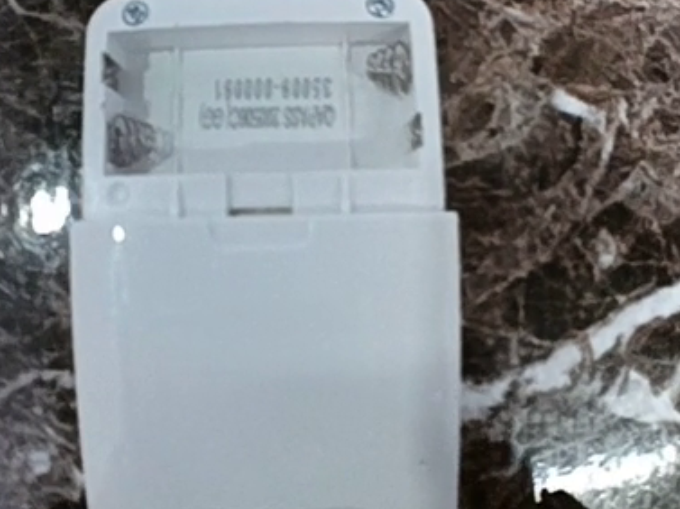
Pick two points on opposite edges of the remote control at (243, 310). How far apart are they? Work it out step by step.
Real span: about 5.3 cm
Edges: (73, 310), (459, 310)
Apparent span = 459 - 73 = 386 px
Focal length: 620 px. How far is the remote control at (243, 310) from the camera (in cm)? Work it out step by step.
Distance = focal length * real span / apparent span = 620 * 5.3 / 386 = 8.5 cm
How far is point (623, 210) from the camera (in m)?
0.100
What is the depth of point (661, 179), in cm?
10.0
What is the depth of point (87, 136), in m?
0.085
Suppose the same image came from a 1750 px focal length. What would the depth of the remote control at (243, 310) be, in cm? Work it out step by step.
Distance = focal length * real span / apparent span = 1750 * 5.3 / 386 = 24.0 cm
